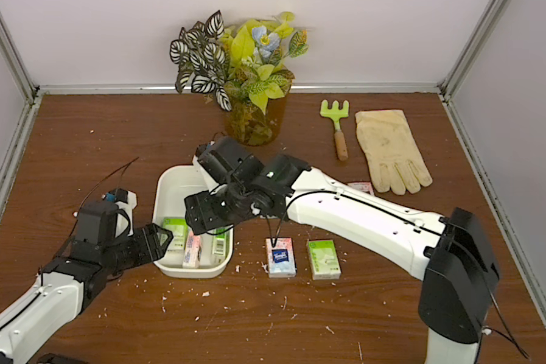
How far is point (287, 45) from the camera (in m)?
0.995
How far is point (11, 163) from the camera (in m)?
1.141
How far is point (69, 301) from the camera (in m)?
0.592
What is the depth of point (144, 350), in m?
0.814
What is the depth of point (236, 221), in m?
0.745
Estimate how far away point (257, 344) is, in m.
0.814
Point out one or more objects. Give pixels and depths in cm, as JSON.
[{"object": "amber vase with plants", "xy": [245, 63], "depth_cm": 98.4}]
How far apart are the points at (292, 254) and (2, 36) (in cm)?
86.5
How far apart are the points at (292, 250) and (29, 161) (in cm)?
67.5
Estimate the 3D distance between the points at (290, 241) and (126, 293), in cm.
34.9
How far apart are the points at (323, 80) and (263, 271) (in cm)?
67.2
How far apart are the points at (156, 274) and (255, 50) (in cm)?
52.7
